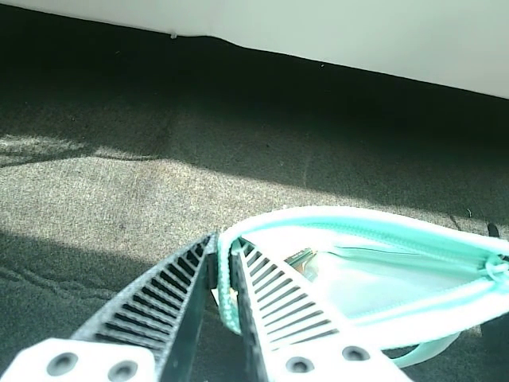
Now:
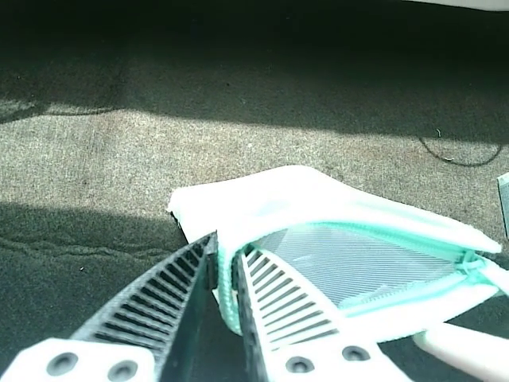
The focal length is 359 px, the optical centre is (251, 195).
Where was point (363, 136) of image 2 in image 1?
[395, 208]
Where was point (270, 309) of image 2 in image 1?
on the gripper
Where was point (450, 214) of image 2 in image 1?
hidden
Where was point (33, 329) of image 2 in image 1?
hidden
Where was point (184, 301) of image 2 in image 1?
on the gripper
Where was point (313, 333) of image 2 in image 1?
on the gripper
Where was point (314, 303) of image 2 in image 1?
on the gripper
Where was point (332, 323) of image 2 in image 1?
on the gripper
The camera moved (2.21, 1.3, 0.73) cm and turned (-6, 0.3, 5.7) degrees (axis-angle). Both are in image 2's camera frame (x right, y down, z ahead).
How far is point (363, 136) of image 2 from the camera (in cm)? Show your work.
Same point in image 1: (395, 208)
Lens distortion: small
Without the rotation = (395, 208) rotated by (6, -0.3, -5.7) degrees = (392, 156)
Parallax in x = 392 - 363 = 29 px
Pixels from centre = 392 - 251 = 141 px
Depth = (focal length * move right - pixels from centre * move ahead) / parallax = (359 * 2.21 - 141 * 0.73) / 29 = (793.39 - 102.93) / 29 = 690.46 / 29 = 23.8 cm
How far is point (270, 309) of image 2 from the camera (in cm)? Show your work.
Same point in image 1: it moves with the camera, so can't triangulate
Depth by eye ≈ 9.8 cm
